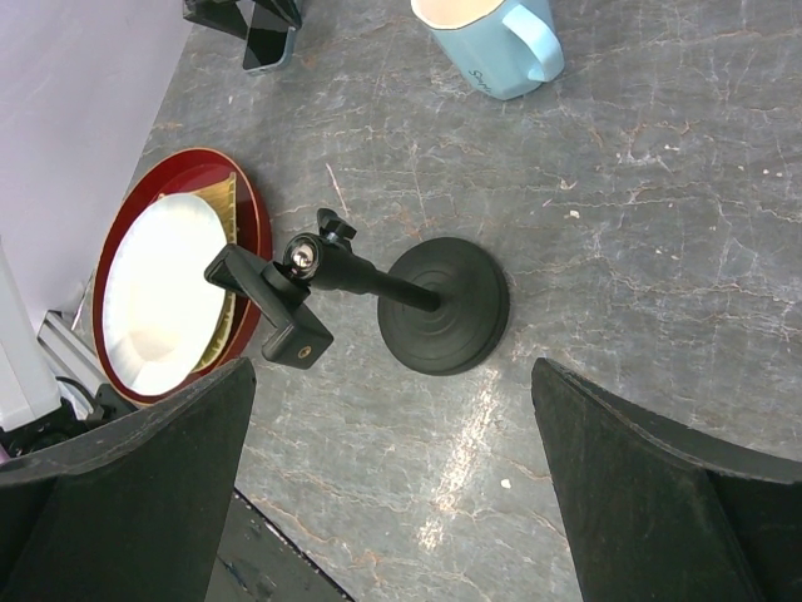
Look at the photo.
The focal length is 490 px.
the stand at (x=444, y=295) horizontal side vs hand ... right
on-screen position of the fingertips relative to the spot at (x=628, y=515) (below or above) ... above
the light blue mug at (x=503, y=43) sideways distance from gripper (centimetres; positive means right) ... +7.3
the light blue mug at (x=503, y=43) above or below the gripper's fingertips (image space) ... above
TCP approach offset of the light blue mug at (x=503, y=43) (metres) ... 0.260
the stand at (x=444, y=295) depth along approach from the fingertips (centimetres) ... 17.3
